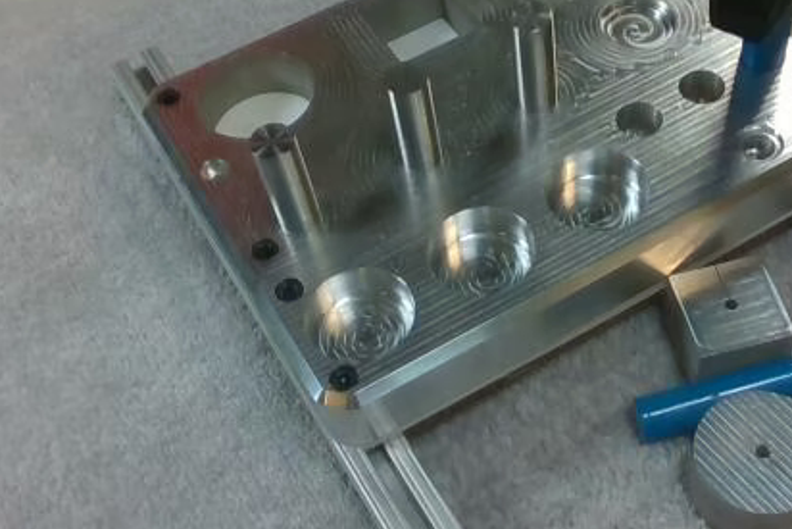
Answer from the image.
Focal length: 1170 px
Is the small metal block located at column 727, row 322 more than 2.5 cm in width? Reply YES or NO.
YES.
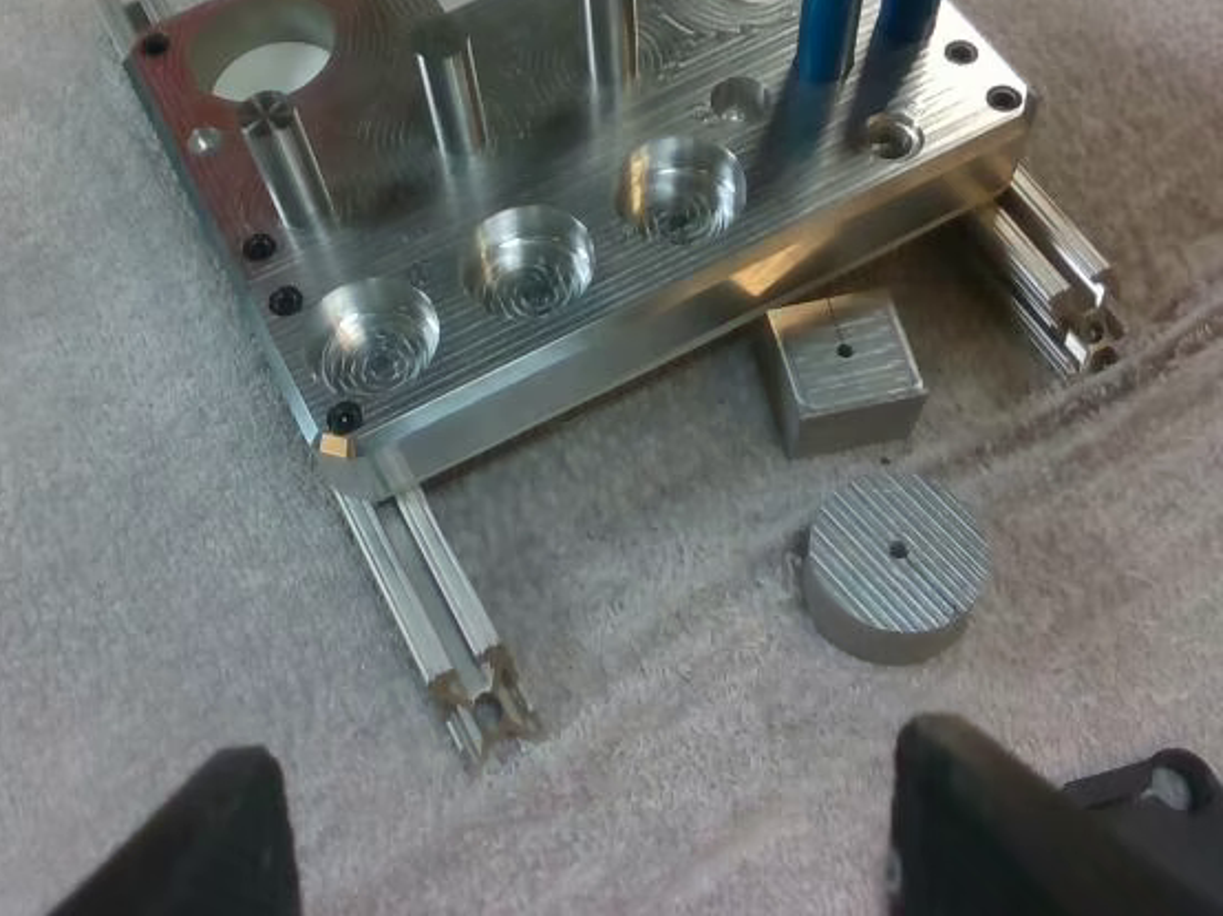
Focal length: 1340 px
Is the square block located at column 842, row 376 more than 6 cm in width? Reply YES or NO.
NO.
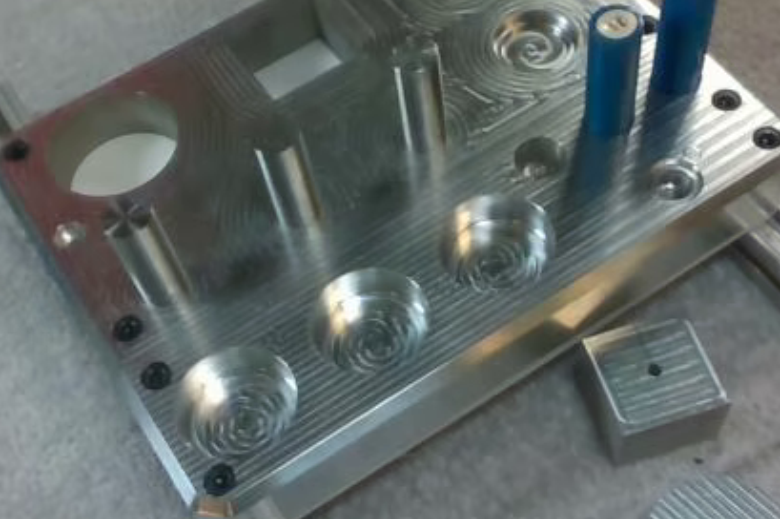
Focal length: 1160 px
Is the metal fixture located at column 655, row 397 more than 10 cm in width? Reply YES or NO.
NO.
